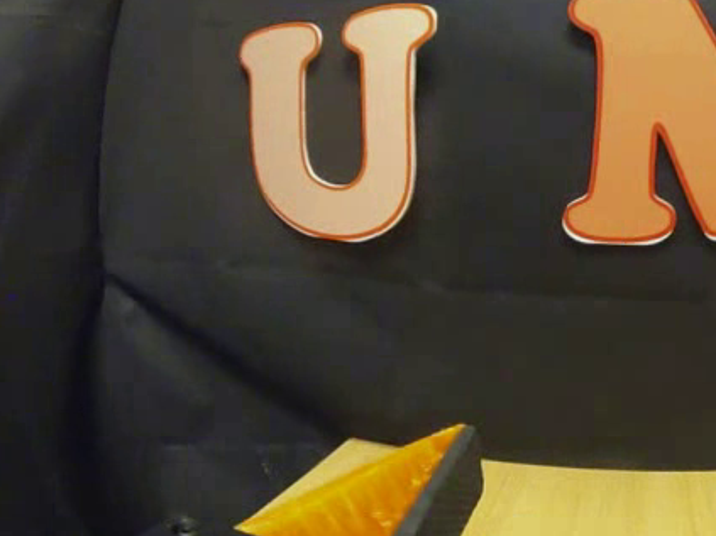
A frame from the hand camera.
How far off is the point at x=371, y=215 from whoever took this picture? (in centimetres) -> That's 69.3 centimetres.
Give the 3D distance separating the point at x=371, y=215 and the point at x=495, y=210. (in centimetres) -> That's roughly 16.3 centimetres.
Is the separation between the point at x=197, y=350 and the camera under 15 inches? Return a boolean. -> False
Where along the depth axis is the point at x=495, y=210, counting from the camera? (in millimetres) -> Depth: 613 millimetres.
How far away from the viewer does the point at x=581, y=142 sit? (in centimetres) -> Roughly 53.5 centimetres.
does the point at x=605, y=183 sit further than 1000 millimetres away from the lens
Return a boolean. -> False
